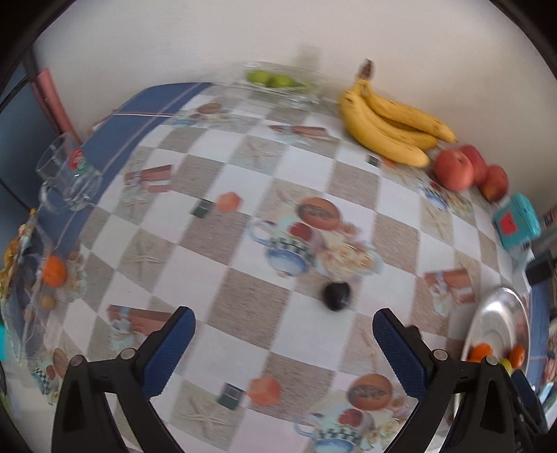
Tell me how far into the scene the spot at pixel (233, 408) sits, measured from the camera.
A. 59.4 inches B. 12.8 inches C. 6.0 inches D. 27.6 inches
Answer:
C.
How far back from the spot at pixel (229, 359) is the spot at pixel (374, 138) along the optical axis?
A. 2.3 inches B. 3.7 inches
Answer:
B.
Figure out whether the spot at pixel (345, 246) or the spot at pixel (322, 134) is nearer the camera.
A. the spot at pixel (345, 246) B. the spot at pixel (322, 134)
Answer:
A.
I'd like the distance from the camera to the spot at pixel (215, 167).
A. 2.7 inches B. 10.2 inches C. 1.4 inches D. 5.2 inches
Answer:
B.
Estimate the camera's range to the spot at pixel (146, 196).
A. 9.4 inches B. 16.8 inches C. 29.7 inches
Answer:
A.
